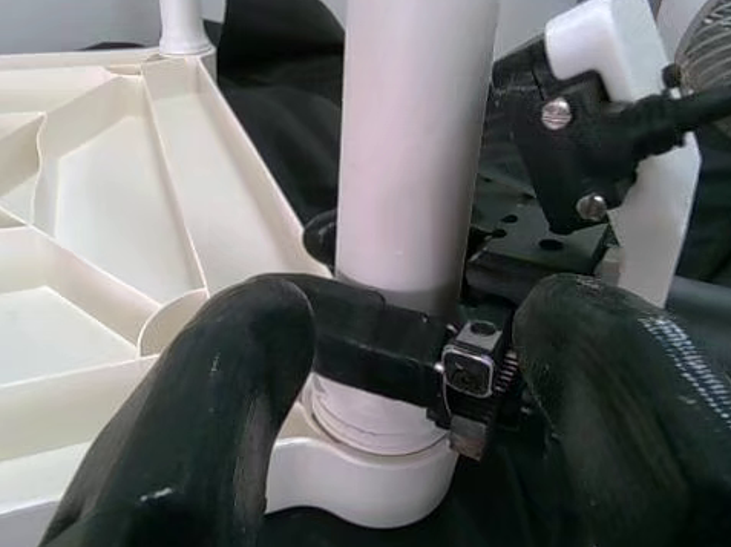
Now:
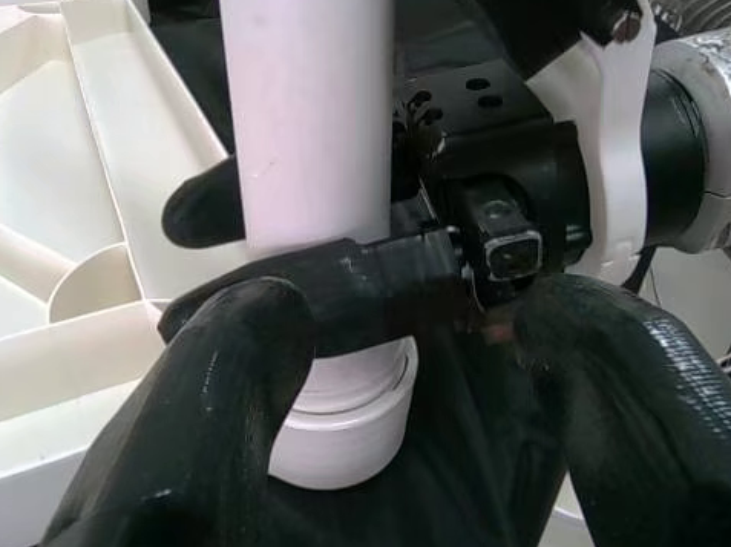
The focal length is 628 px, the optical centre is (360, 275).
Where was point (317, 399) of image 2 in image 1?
[375, 445]
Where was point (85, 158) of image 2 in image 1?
[159, 208]
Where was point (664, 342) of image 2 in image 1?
on the gripper
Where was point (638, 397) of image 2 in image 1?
on the gripper
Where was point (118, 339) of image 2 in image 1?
hidden
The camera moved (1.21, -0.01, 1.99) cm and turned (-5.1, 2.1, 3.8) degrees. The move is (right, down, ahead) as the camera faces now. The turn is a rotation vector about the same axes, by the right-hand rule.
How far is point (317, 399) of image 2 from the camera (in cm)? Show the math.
Same point in image 1: (375, 445)
Lens distortion: small
With the camera's turn undone = (375, 445) rotated by (5.1, -2.1, -3.8) degrees = (361, 386)
Parallax in x = 361 - 317 = 44 px
Pixels from centre = 361 - 360 = 1 px
Depth = (focal length * move right - pixels from centre * move ahead) / parallax = (628 * 1.21 - 1 * 1.99) / 44 = (759.88 - 1.99) / 44 = 757.89 / 44 = 17.2 cm
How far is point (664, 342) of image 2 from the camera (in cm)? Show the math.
Same point in image 1: it moves with the camera, so can't triangulate
Depth ≈ 7.0 cm
